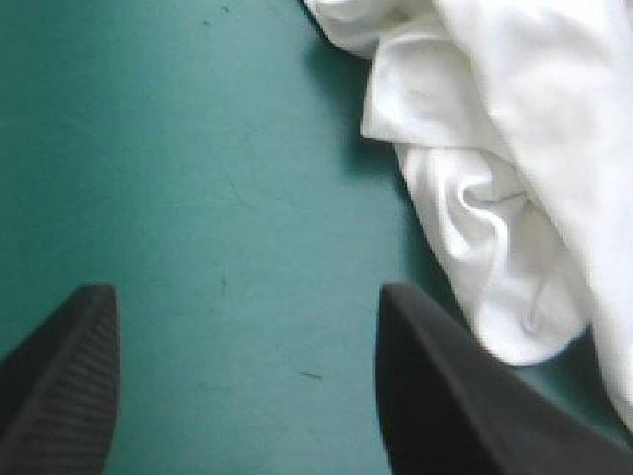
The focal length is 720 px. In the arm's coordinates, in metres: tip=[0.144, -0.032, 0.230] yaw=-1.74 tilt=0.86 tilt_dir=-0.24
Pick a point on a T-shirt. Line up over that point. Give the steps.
T-shirt: at (548, 93)
Where the gripper would land: (221, 447)
Gap right in the image ≈ 0.127 m
Gap up in the image ≈ 0.121 m
Image right, in the arm's axes = (cos(yaw), sin(yaw)) = (cos(-1.74), sin(-1.74)) = (-0.168, -0.986)
Image up, in the arm's axes = (-sin(yaw), cos(yaw)) = (0.986, -0.168)
Move = gap right × image right + gap up × image up = 0.127 × (-0.168, -0.986) + 0.121 × (0.986, -0.168) = (0.098, -0.146) m
Goal = tip + move = (0.144, -0.032) + (0.098, -0.146) = (0.242, -0.178) m
Length of the move = √(0.098² + (-0.146)²) = 0.176 m
Lined up before the move (within 0.02 m)? 0.176 ≥ 0.02, so no
